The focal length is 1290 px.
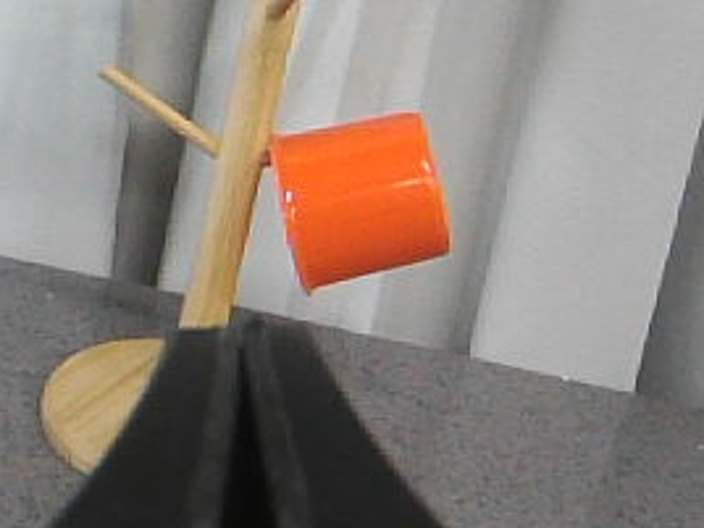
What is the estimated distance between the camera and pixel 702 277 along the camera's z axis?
2.486ft

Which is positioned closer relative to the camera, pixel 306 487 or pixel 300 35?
pixel 306 487

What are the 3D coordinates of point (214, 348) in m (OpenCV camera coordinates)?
(-0.011, 0.007, 0.108)

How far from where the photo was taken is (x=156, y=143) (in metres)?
0.742

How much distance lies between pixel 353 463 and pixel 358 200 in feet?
1.508

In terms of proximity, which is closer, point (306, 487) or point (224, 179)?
point (306, 487)

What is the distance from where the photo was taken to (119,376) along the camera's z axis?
616mm

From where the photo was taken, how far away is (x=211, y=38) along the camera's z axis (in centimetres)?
70.8

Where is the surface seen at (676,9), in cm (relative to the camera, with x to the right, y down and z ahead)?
(16.5, -13.1, 67.0)

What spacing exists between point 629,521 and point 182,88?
329 millimetres

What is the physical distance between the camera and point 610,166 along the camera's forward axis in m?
0.707

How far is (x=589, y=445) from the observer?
0.696 m

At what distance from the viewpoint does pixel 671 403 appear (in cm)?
76.4

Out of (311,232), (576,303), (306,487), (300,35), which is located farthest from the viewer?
(576,303)

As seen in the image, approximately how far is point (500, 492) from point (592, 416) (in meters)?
0.112

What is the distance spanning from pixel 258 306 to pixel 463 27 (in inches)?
7.73

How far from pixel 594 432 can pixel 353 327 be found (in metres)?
0.142

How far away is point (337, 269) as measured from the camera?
0.564 metres

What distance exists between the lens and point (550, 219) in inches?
28.47

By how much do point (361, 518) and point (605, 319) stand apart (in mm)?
676

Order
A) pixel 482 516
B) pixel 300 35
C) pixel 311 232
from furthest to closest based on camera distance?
1. pixel 300 35
2. pixel 482 516
3. pixel 311 232

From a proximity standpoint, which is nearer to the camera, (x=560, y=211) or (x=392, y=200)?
(x=392, y=200)

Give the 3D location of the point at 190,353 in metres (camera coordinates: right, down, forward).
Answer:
(-0.013, 0.007, 0.106)
